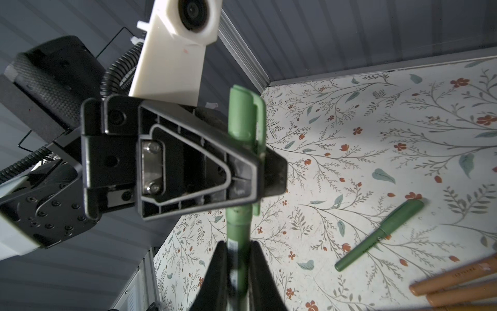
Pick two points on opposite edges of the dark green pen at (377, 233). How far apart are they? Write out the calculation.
True size ≈ 13.8 cm
Edges: (335, 268), (419, 200)
Size in pixels = √((419 - 335)² + (268 - 200)²) = 108 px
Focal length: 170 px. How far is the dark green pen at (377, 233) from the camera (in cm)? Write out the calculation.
Depth = focal length × true size / size in pixels = 170 × 13.8 / 108 = 21.7 cm
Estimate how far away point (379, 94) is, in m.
0.348
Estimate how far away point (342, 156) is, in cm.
33.2
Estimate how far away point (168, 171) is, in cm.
9.2
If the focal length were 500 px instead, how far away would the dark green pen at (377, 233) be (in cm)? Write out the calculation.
Depth = focal length × true size / size in pixels = 500 × 13.8 / 108 = 63.9 cm
